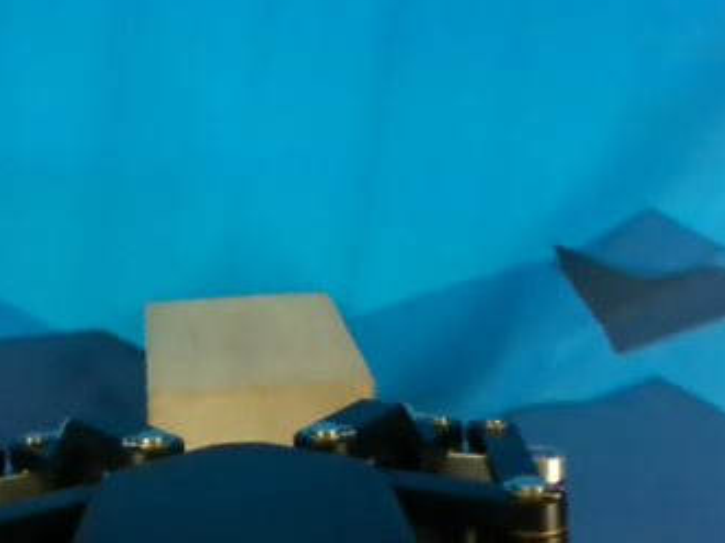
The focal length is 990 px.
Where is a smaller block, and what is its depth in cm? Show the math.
Location: (257, 366)
Edges: (148, 375), (365, 365)
Size in pixels = sqrt((365 - 148)^2 + (375 - 365)^2) = 217 px
Physical size: about 5.0 cm
Distance from the camera = focal length * physical size / size in pixels = 990 * 5.0 / 217 = 22.8 cm
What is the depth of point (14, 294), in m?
0.30
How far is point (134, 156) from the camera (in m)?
0.29
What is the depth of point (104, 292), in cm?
30.4
